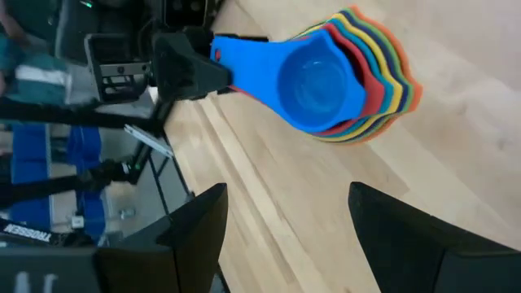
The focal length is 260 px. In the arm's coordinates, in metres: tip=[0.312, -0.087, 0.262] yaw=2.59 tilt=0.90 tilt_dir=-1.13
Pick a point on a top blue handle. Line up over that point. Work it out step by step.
Top blue handle: at (236, 63)
Spot straight below the gripper: (447, 179)
Error right in the image ≈ -0.082 m
Error up in the image ≈ 0.090 m
Image right, in the arm's axes = (cos(yaw), sin(yaw)) = (cos(2.59), sin(2.59)) = (-0.852, 0.524)
Image up, in the arm's axes = (-sin(yaw), cos(yaw)) = (-0.524, -0.852)
Move = error right × image right + error up × image up = -0.082 × (-0.852, 0.524) + 0.090 × (-0.524, -0.852) = (0.023, -0.120) m
Goal = tip + move = (0.312, -0.087) + (0.023, -0.120) = (0.335, -0.207) m
Length of the move = √(0.023² + (-0.120)²) = 0.122 m
Already lined up (within 0.02 m)? 0.122 ≥ 0.02, so no
